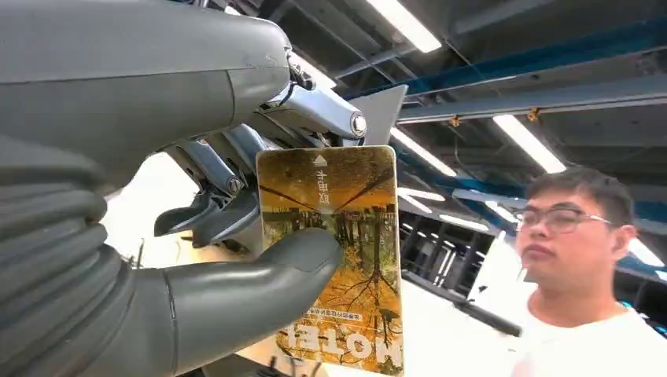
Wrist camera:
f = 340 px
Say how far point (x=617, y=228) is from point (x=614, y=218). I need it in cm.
1.7 centimetres

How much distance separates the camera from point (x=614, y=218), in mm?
540 millimetres

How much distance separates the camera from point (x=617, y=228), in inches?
21.2 inches

